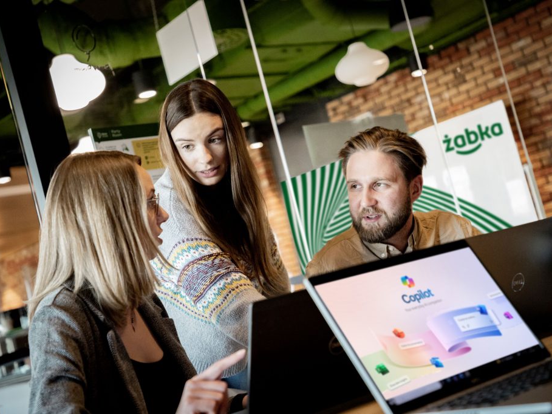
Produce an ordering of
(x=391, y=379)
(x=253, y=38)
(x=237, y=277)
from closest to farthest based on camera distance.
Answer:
(x=391, y=379)
(x=237, y=277)
(x=253, y=38)

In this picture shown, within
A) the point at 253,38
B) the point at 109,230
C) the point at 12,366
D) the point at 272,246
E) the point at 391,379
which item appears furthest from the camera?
the point at 253,38

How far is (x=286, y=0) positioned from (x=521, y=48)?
2907mm

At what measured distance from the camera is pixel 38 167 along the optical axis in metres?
2.43

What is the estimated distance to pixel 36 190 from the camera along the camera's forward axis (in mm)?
2473

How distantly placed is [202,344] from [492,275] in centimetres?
93

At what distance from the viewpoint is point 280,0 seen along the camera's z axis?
4.65 metres

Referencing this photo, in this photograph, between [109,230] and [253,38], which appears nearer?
[109,230]

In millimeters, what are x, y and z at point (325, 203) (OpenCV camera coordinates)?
(353, -24, 4439)

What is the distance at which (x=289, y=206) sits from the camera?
4.38 meters

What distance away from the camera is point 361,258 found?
2.23 meters

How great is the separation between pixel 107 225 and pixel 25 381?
1809 mm

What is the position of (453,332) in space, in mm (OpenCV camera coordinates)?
(323, 228, 1132)

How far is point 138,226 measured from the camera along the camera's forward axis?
1.53 metres

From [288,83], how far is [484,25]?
288 centimetres

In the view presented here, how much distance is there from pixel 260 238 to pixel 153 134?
1.14 m

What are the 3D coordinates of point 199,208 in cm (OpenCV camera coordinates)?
(-25, 0, 202)

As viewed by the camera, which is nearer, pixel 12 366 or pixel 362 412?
pixel 362 412

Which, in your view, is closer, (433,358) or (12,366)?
(433,358)

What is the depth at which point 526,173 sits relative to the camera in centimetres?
613

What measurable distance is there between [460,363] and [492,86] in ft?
19.2

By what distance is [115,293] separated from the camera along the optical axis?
1.47 m

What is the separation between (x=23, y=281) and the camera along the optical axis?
311 centimetres
